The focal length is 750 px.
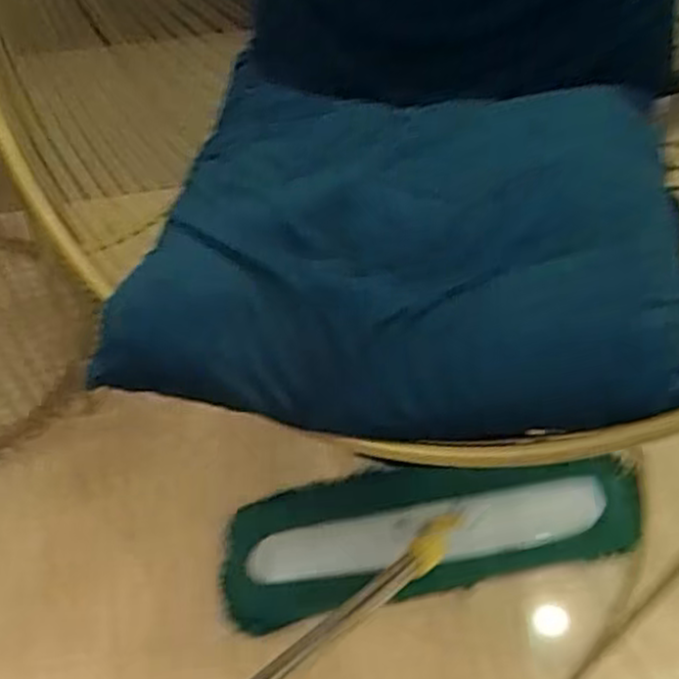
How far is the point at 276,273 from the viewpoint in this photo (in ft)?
1.819

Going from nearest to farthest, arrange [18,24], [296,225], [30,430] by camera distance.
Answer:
[296,225] < [18,24] < [30,430]

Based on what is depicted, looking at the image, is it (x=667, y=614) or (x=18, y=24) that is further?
(x=667, y=614)

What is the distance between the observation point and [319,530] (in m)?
0.842

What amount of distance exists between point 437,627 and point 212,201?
1.625 ft

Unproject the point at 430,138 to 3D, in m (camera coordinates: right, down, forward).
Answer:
(0.075, -0.167, 0.622)

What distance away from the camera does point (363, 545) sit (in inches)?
32.45

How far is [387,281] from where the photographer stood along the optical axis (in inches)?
20.96

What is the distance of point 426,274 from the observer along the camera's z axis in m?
0.536

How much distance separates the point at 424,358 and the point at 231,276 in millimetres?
159

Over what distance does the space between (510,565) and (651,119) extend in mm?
487

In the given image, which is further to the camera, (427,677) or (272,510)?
(272,510)

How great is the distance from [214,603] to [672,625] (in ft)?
1.637

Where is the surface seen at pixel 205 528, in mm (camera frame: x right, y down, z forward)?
(-153, 217, 860)

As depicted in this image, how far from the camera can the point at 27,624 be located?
82.7cm

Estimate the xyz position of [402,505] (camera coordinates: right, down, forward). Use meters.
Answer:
(0.074, 0.193, 0.867)

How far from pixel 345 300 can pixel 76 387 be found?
0.588 meters

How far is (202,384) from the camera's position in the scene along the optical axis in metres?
0.518

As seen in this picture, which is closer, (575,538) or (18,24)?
(18,24)

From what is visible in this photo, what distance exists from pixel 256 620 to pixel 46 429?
368 millimetres

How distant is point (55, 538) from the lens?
86.7 centimetres

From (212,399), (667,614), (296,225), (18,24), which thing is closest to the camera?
(212,399)

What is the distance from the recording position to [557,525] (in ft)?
2.777
